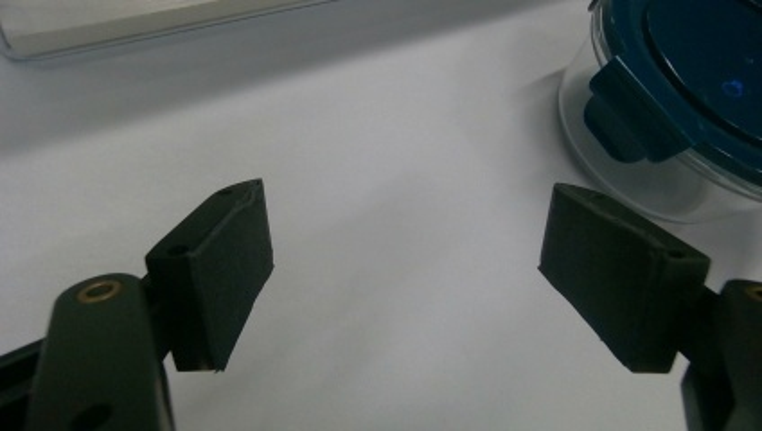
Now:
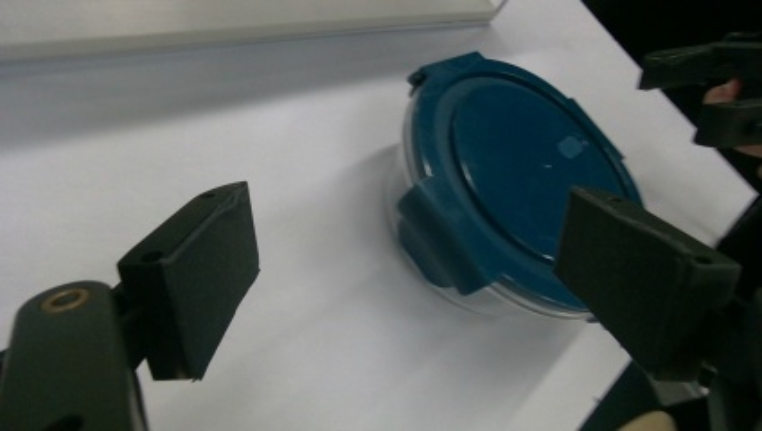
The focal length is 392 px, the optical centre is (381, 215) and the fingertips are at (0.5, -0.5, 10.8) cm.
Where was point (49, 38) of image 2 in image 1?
[110, 18]
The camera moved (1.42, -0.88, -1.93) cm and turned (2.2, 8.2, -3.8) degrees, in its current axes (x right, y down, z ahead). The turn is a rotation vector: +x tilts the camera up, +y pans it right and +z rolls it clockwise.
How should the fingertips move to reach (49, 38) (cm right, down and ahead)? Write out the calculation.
In image 1: (110, 18)
Lens distortion: small
With the camera's turn undone = (110, 18) rotated by (-2.2, -8.2, 3.8) degrees = (40, -6)
Disparity in y = -6 - 38 = -44 px
Pixels from centre = -6 - 215 = -221 px
Depth = (focal length * move down - pixels from centre * move ahead) / disparity = (392 * (-0.88) - (-221) * (-1.93)) / (-44) = (-344.96 - 426.53) / (-44) = -771.49 / (-44) = 17.5 cm
Right of the camera ~ -15.0 cm
Down from the camera ~ -8.0 cm
Offset = (right, down, depth) - fingertips = (-15.0, -8.0, 17.5) - (0.5, -0.5, 10.8) = (-15.5, -7.5, 6.7) cm
Between the fingers? no
